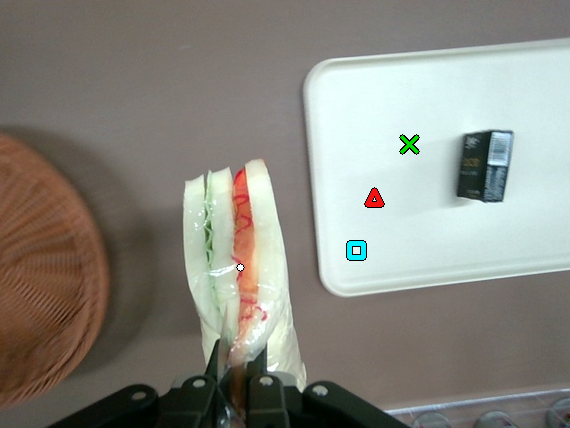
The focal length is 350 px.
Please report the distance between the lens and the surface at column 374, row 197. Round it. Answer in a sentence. Relative to the camera, the surface at column 374, row 197 sits at a depth of 16 inches.
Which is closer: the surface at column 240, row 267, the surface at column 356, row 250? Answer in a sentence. Of the surface at column 240, row 267 and the surface at column 356, row 250, the one in front from the camera's view is the surface at column 240, row 267.
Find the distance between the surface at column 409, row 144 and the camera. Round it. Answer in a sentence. The estimated depth of the surface at column 409, row 144 from the camera is 15 inches.
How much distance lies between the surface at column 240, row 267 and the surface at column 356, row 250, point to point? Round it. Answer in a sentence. The segment joining the surface at column 240, row 267 and the surface at column 356, row 250 has a length of 11 inches.
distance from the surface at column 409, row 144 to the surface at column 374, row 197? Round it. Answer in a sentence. The Euclidean distance from the surface at column 409, row 144 to the surface at column 374, row 197 measures 3 inches.
